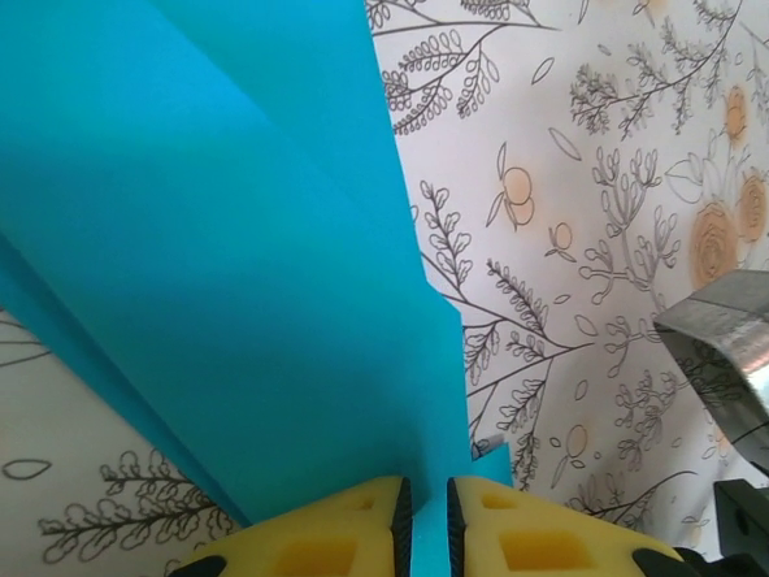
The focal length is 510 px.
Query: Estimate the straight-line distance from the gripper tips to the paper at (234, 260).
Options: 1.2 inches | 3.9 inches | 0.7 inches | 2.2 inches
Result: 2.2 inches
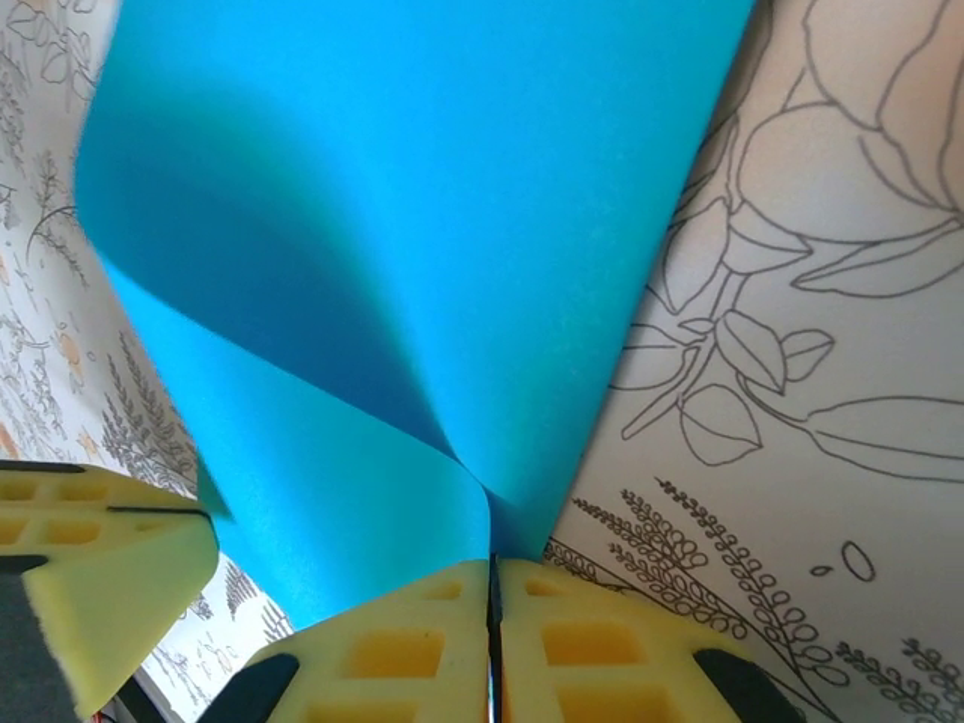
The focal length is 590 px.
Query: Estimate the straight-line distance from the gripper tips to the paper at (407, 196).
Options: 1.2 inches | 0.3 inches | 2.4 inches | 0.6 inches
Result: 2.4 inches
